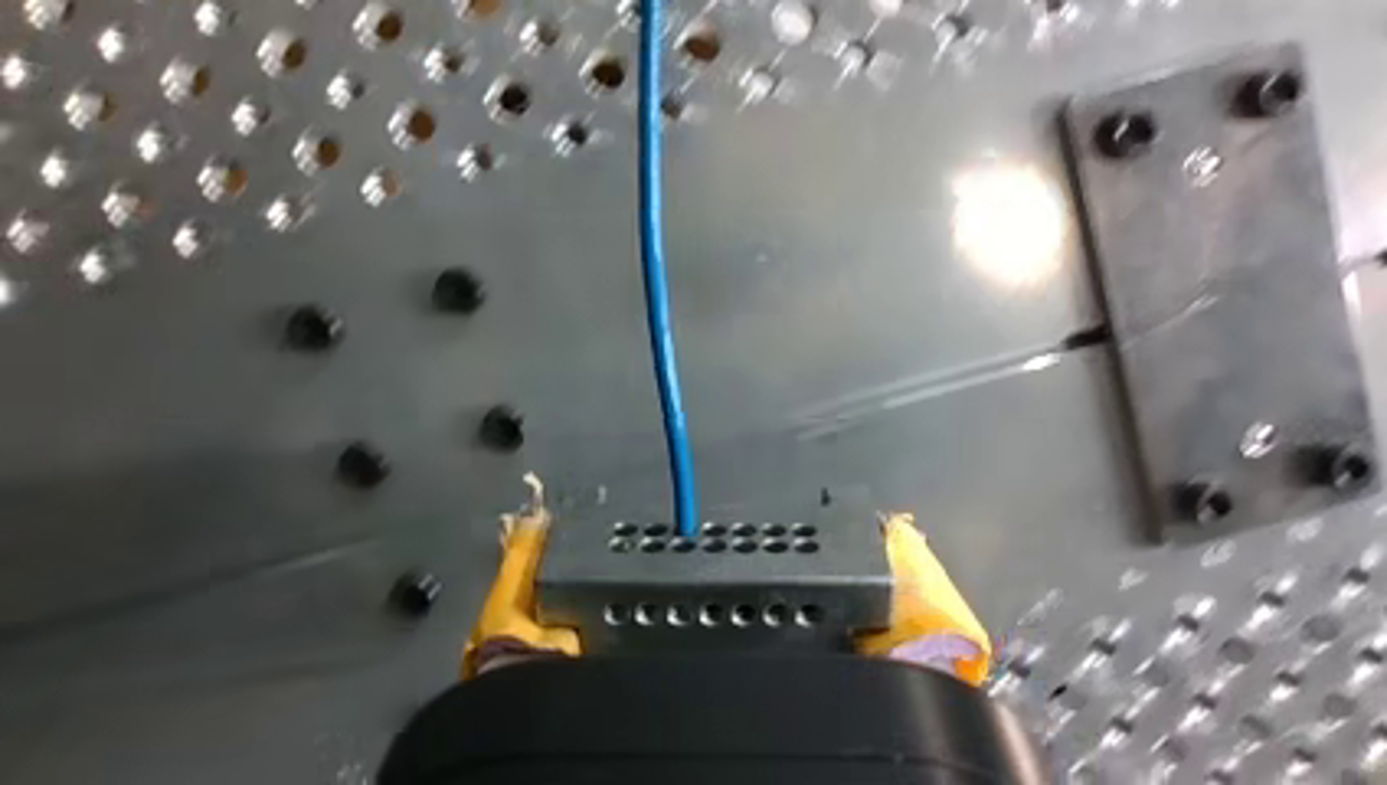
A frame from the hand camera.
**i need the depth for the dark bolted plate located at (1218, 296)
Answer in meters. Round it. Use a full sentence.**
The camera sees the dark bolted plate located at (1218, 296) at a depth of 0.21 m.

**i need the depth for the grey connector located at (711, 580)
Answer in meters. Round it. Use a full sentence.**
The camera sees the grey connector located at (711, 580) at a depth of 0.11 m.

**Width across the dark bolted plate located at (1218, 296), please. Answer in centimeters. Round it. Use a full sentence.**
The width of the dark bolted plate located at (1218, 296) is 5 cm.

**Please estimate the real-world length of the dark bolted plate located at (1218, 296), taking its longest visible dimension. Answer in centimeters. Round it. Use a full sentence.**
At full length, the dark bolted plate located at (1218, 296) measures close to 10 cm.

